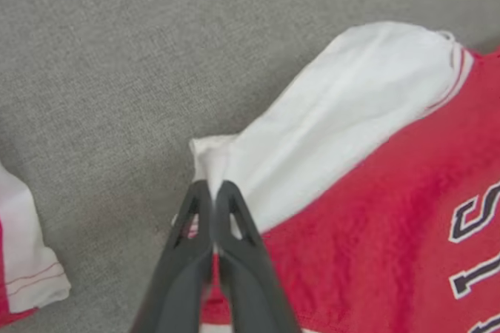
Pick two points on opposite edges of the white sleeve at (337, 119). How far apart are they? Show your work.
Physical size ~ 4.4 cm
Edges: (301, 71), (366, 157)
Size in pixels = sqrt((366 - 301)**2 + (157 - 71)**2) = 108 px
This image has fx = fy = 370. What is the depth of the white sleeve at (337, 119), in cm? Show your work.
Distance = focal length * physical size / size in pixels = 370 * 4.4 / 108 = 15.1 cm
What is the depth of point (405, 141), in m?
0.199
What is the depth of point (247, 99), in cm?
19.3
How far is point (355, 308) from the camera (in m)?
0.186
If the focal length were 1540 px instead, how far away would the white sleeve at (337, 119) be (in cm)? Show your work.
Distance = focal length * physical size / size in pixels = 1540 * 4.4 / 108 = 62.7 cm
